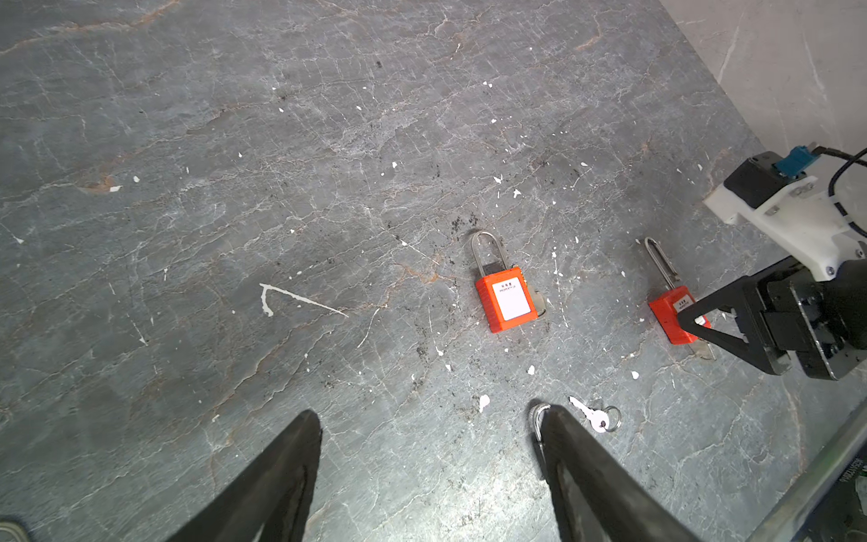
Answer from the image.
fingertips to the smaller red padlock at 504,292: 7.1 inches
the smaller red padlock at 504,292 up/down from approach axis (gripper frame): Down 2.2 inches
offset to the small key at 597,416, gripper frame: Right 5.8 inches, down 5.9 inches and forward 4.6 inches
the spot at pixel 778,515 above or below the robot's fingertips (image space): Below
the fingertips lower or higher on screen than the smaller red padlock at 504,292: Lower
